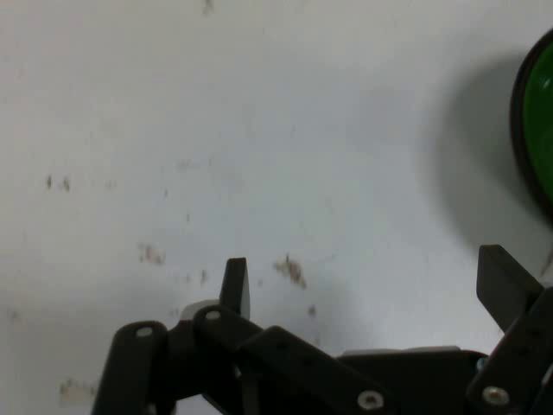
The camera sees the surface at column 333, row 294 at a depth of 0.273 meters.
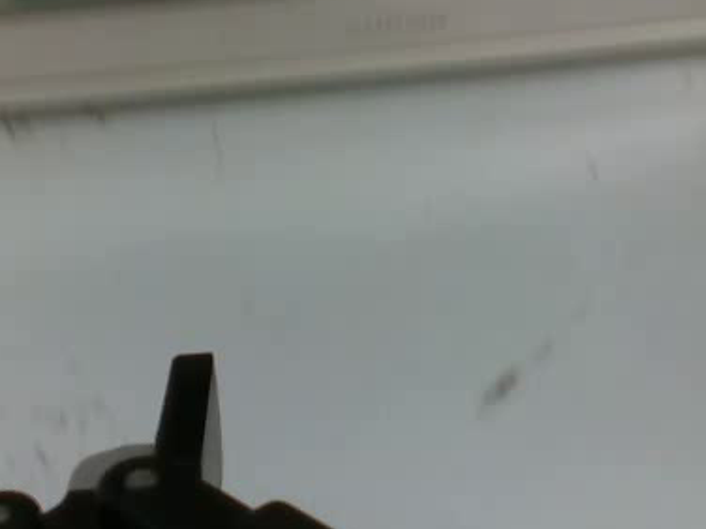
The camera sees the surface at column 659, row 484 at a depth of 0.475 meters.
